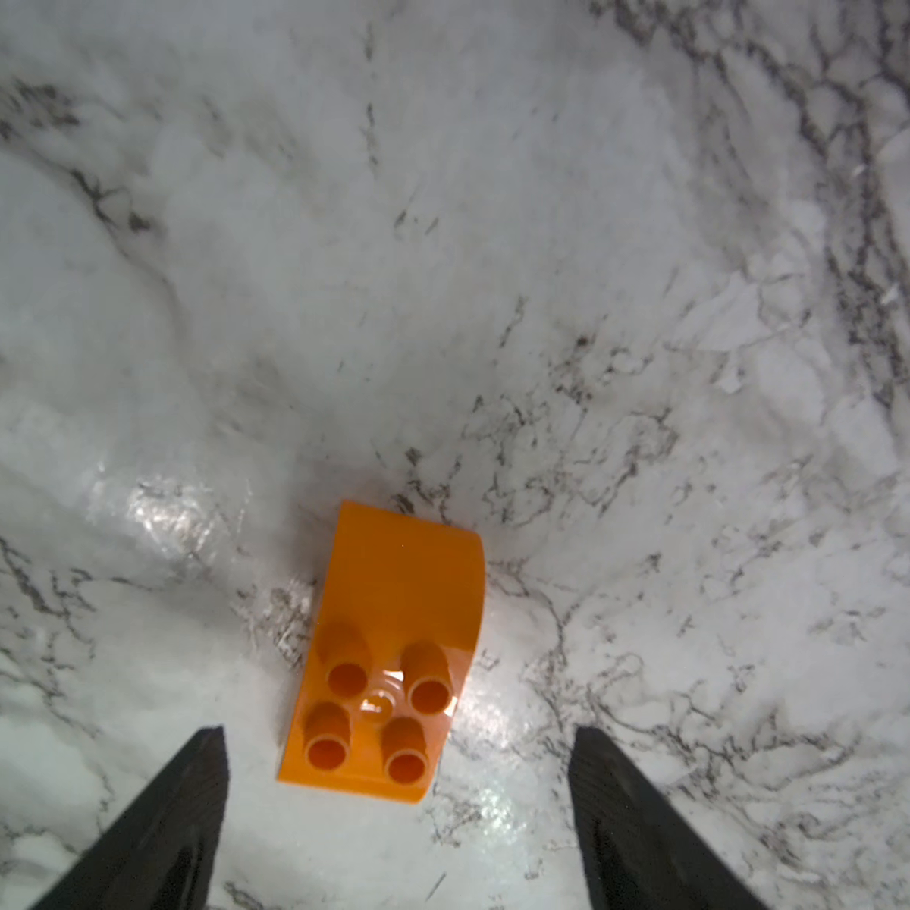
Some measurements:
Up or down from the gripper's aim in the wrist cam: how far to the orange rounded lego brick near (383, 655)?
Answer: 0.6 in up
How far does the hand have to reach forward to get level with the orange rounded lego brick near (383, 655)?
Answer: 0.3 in
